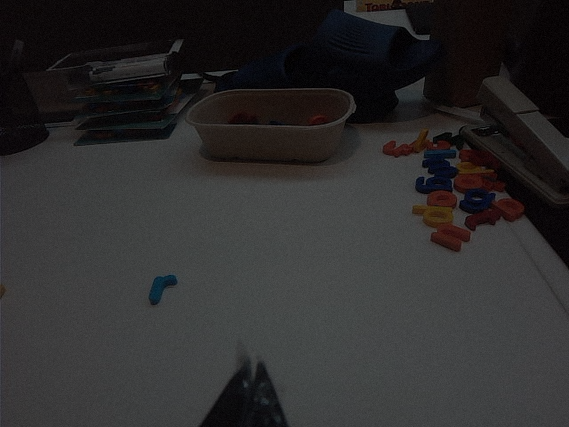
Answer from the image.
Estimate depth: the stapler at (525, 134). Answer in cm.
Approximately 36.4 centimetres.
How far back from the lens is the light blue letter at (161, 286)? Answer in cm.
Approximately 29.8 centimetres.
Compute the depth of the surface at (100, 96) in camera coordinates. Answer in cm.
Approximately 55.9 centimetres.
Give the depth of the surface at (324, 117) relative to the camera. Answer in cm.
Approximately 48.4 centimetres.
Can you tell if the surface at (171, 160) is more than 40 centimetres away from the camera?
Yes.
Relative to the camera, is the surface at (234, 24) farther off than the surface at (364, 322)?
Yes.
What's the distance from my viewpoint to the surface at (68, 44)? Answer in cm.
Approximately 66.4 centimetres.
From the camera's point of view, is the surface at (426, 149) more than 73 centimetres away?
No.
